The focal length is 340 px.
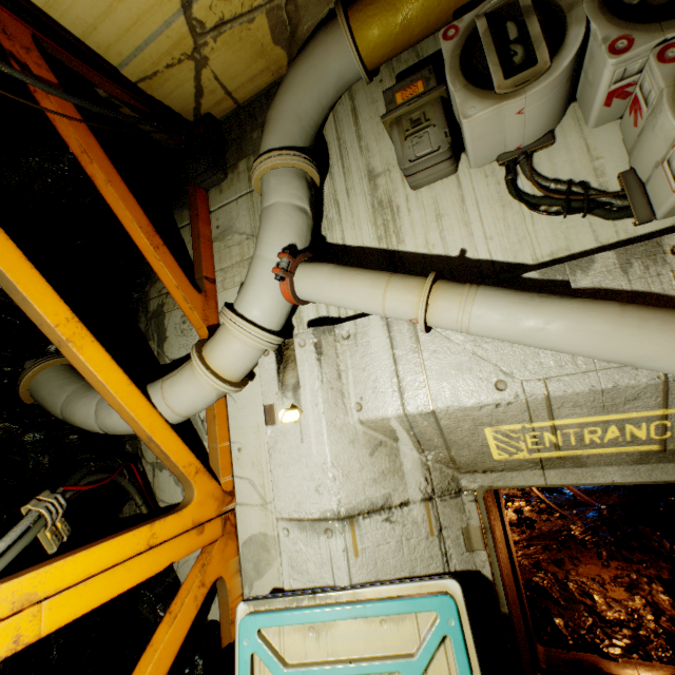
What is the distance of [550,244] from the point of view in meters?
2.58

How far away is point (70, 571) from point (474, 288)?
333cm

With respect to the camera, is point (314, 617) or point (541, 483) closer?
point (314, 617)

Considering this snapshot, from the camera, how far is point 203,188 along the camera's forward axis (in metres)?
4.33

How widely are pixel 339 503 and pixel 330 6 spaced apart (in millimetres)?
4625

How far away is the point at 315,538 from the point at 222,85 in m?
4.86

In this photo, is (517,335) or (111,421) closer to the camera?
(517,335)

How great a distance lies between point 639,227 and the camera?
2344 mm

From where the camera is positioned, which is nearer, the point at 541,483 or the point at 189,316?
the point at 541,483

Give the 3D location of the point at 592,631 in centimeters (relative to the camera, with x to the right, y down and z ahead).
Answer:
(312, 359, 413)

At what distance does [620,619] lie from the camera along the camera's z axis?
4.21 m

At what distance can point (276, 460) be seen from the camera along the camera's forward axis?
2.99 m

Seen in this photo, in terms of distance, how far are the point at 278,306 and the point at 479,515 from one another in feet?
8.16

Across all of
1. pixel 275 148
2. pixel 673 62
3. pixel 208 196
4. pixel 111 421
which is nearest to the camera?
pixel 673 62

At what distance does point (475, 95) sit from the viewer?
91.8 inches

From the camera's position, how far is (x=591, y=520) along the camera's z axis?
6.73 meters

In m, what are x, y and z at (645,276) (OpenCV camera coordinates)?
(1.89, -0.37, 2.07)

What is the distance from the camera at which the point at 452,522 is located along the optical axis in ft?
9.27

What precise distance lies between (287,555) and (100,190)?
3.77 metres

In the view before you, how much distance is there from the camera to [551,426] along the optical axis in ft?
7.82

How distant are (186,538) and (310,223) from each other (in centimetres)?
309

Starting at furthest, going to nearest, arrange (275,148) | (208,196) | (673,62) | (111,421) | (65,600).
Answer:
(208,196) > (111,421) > (275,148) > (65,600) > (673,62)

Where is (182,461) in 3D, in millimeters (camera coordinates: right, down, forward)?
(-1474, 1183, 3221)
